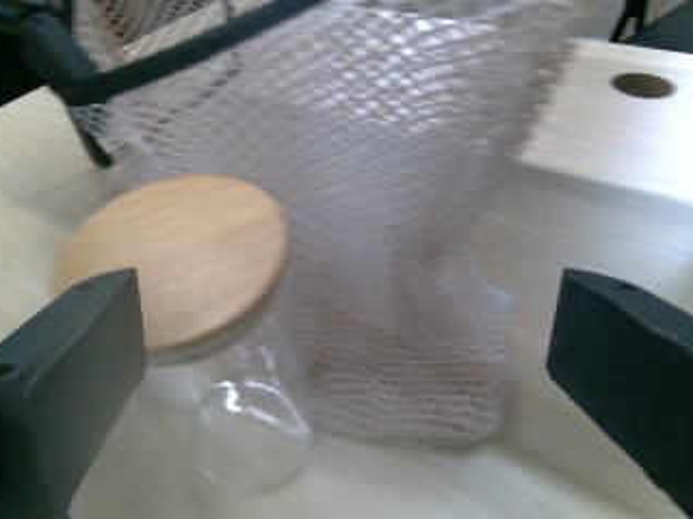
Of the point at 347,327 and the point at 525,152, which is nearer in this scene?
the point at 347,327

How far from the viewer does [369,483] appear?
0.685 ft

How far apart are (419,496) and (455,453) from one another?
0.085 feet

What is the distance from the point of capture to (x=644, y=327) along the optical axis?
0.077 m

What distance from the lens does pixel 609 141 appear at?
392mm

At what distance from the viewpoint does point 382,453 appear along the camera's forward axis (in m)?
0.217

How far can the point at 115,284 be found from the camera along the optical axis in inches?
3.17

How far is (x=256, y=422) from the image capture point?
0.227 m

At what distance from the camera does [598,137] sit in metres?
0.397

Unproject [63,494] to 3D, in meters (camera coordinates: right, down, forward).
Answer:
(-0.040, 0.033, 0.062)

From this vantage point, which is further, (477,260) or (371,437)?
(477,260)

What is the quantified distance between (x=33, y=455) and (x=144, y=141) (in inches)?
5.25

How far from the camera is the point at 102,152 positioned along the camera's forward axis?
375mm

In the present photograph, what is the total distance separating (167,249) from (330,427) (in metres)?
0.130

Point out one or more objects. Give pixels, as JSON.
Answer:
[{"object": "white mesh bag", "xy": [388, 204]}]

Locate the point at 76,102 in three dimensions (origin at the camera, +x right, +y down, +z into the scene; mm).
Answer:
(-97, -56, 160)

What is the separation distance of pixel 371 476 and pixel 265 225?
136 millimetres

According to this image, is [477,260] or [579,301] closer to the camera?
[579,301]
